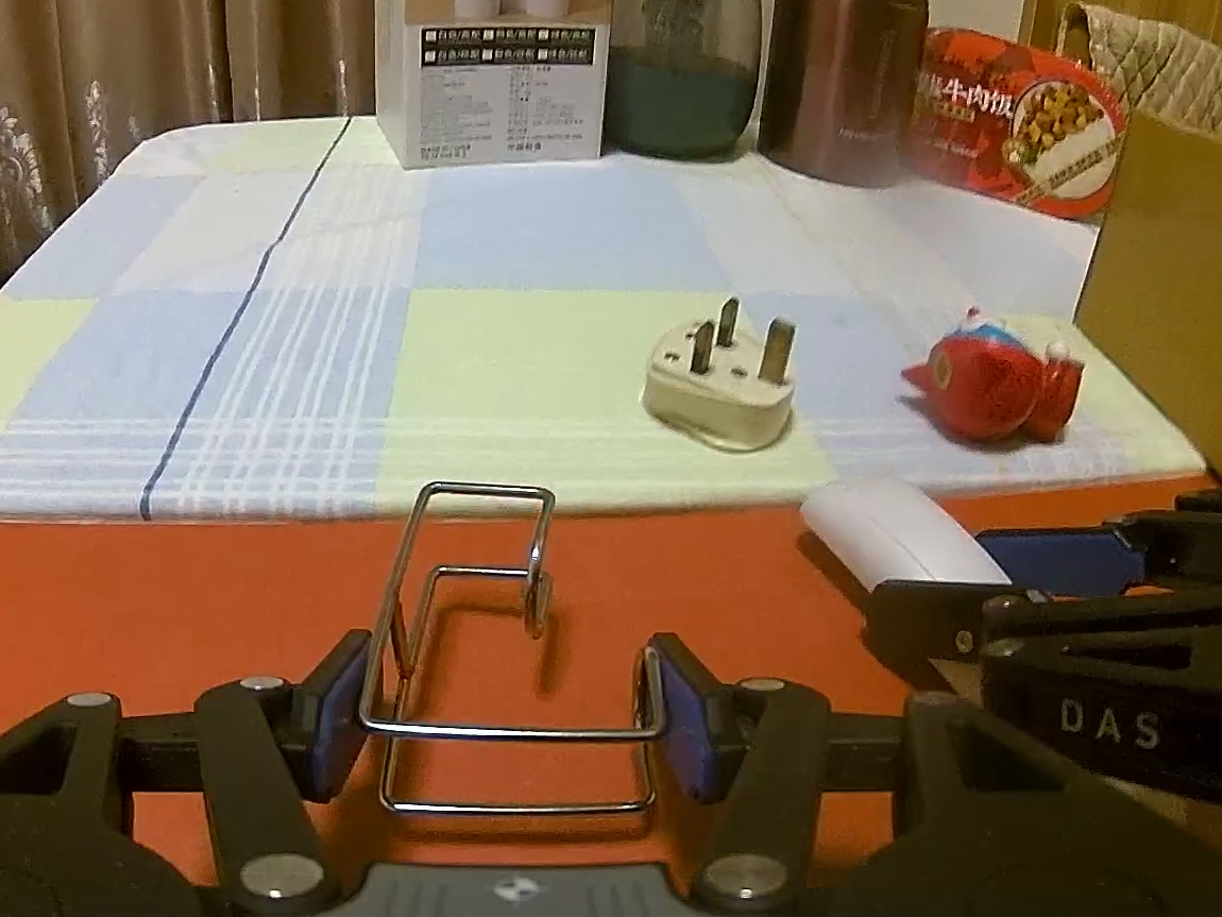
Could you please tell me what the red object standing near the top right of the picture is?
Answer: It is a red food package with Chinese writing and a picture of a meal on it.
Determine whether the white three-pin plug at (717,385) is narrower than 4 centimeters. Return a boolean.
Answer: false
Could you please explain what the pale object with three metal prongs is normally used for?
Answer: It is normally used to connect an electrical appliance to a wall socket.
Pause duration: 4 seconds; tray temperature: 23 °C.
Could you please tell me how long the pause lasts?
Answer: The pause lasts 4 seconds.
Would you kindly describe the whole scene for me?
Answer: A black gripper with blue pads is at a bent metal wire frame above an orange-red surface, with part of another black mechanism at the right. Beyond it, a checked cloth holds a pale plug and a small red toy-like figure. A white box, a jar with a dark green lower part, a dark reddish container and a red food package stand at the back, with brown curtains at the left.
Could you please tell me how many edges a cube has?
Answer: Twelve edges.
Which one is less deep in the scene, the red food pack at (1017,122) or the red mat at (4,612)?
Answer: the red mat
